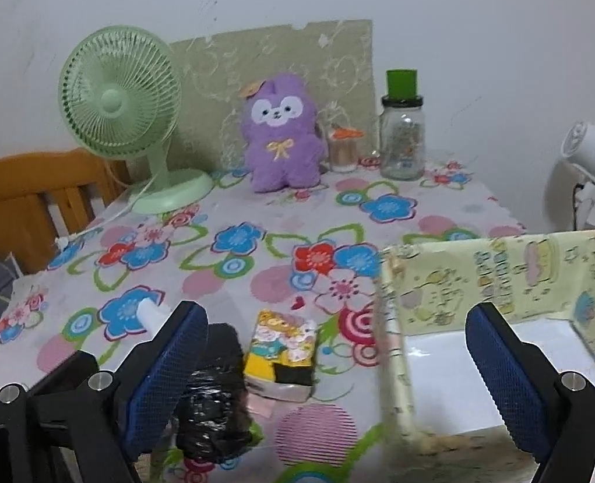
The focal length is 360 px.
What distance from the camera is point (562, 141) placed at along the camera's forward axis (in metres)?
0.663

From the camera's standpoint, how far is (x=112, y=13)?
0.576 meters

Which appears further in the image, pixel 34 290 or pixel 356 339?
pixel 34 290

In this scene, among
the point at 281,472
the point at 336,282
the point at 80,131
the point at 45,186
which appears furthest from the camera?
the point at 45,186

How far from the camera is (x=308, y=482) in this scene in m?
0.202

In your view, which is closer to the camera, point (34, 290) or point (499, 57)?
point (34, 290)

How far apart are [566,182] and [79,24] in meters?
1.232

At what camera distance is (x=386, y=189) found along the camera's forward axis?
0.568m

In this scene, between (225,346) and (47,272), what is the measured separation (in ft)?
1.292

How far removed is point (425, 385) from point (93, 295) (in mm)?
395

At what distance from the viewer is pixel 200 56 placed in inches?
24.85

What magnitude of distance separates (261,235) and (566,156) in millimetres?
623

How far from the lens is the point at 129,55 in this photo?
0.436 metres

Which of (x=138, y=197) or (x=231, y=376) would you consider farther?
(x=138, y=197)

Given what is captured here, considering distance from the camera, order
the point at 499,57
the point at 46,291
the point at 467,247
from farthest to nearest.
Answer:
1. the point at 499,57
2. the point at 46,291
3. the point at 467,247

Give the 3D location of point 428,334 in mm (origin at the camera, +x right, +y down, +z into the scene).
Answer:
(106, 79, 278)

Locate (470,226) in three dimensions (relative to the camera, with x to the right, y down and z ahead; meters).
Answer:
(0.230, -0.017, 0.441)

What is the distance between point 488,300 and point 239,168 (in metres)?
0.600

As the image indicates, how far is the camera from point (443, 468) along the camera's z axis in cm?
12.6

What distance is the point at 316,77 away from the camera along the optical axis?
2.119 feet

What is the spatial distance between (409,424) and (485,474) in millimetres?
60

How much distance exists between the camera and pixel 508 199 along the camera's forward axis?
2.466 feet

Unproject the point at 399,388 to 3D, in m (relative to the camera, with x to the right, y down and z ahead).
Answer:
(0.045, 0.069, 0.151)
